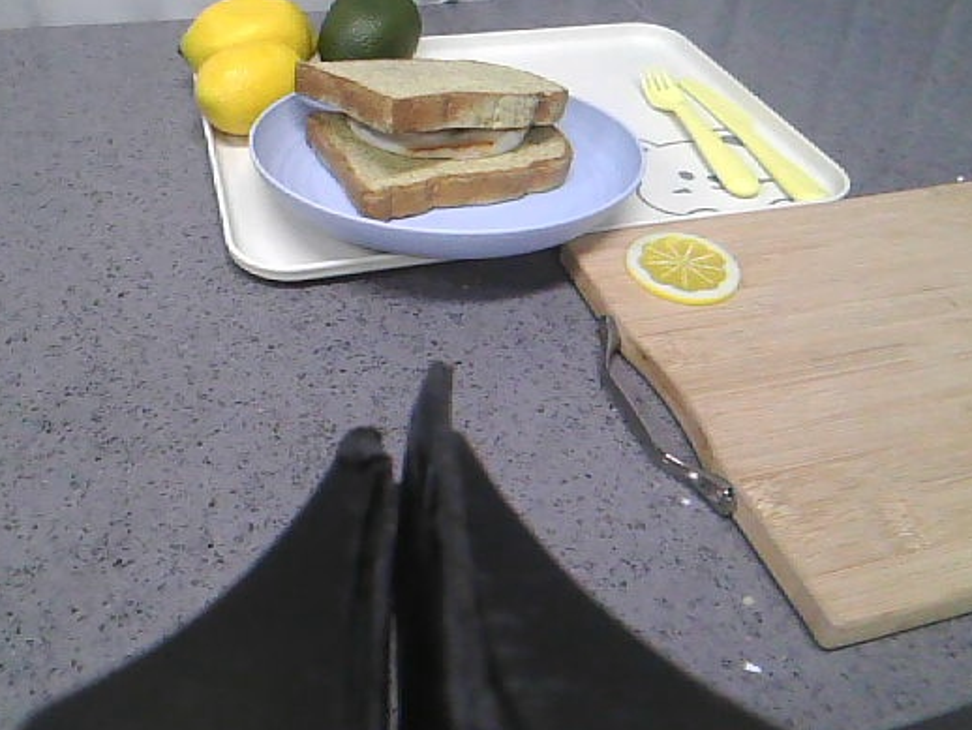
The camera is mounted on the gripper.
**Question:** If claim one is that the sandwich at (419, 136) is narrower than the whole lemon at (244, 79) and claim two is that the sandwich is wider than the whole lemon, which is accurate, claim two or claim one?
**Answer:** claim two

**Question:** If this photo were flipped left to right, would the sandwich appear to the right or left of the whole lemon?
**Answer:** left

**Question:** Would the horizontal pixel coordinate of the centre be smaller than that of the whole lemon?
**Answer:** no

